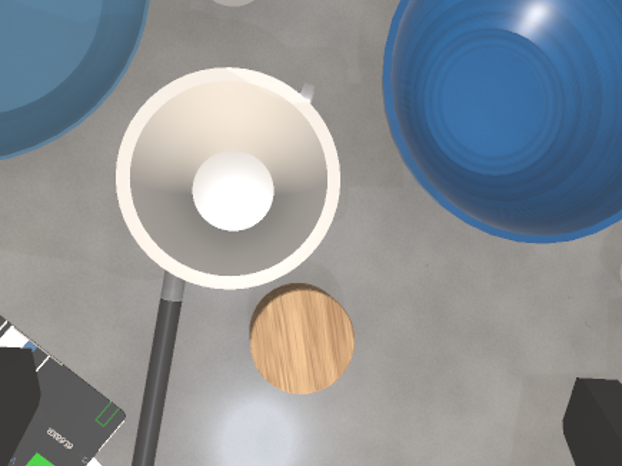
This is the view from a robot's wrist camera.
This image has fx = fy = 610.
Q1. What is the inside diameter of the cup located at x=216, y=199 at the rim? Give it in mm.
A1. 57 millimeters.

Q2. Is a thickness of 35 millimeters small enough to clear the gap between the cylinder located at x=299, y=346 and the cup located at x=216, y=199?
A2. No.

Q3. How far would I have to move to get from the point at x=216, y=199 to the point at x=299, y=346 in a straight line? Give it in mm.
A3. 69 millimeters.

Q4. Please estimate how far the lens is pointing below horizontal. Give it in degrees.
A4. 83°.

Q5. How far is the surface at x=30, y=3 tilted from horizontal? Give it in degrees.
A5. 0°.

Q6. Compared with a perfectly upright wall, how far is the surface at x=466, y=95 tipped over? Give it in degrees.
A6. 90°.

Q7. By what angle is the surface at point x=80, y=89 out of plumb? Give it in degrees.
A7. 58°.

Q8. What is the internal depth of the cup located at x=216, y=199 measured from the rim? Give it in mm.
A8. 76 millimeters.

